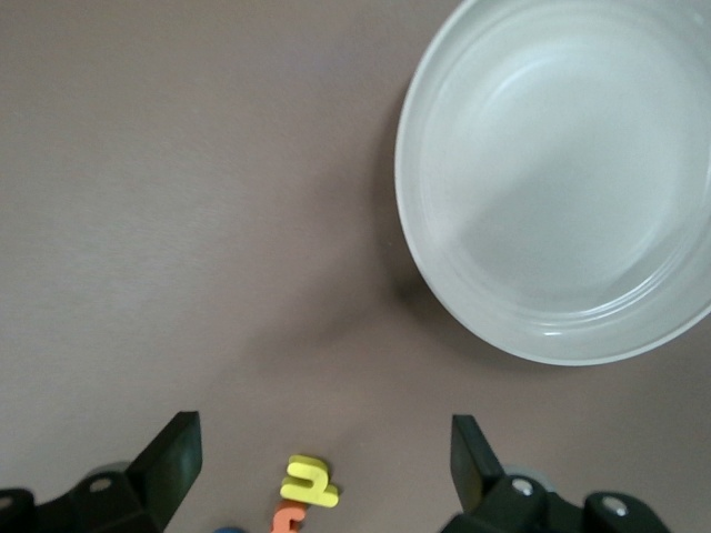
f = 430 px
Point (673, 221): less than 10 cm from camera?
no

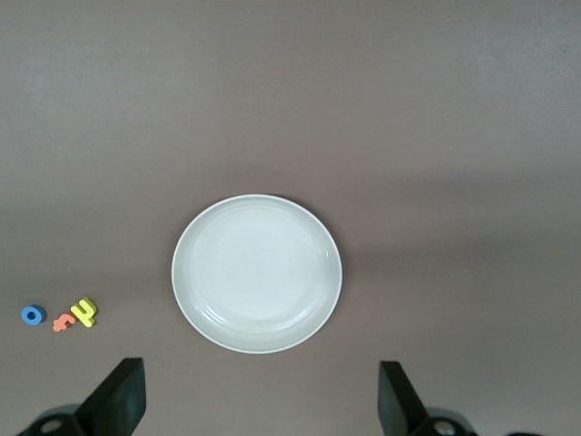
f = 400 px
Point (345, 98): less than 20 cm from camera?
no

